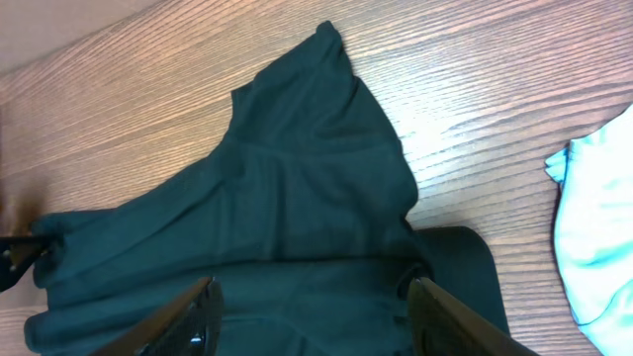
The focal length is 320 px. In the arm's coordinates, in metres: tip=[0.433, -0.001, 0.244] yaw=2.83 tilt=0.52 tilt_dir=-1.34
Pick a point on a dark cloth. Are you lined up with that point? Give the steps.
Dark cloth: pixel (275, 218)
Going straight down, the gripper lands at: (382, 213)
Error right in the image ~ -0.122 m
Error up in the image ~ -0.009 m
Image right, in the arm's axes = (cos(yaw), sin(yaw)) = (cos(2.83), sin(2.83)) = (-0.952, 0.307)
Image up, in the arm's axes = (-sin(yaw), cos(yaw)) = (-0.307, -0.952)
Move = error right * image right + error up * image up = -0.122 * (-0.952, 0.307) + (-0.009) * (-0.307, -0.952) = (0.119, -0.029) m
Target = tip + move = (0.433, -0.001) + (0.119, -0.029) = (0.552, -0.030) m
Distance to move = sqrt(0.119**2 + (-0.029)**2) = 0.122 m
Lined up (within 0.02 m)? 0.122 >= 0.02, so no
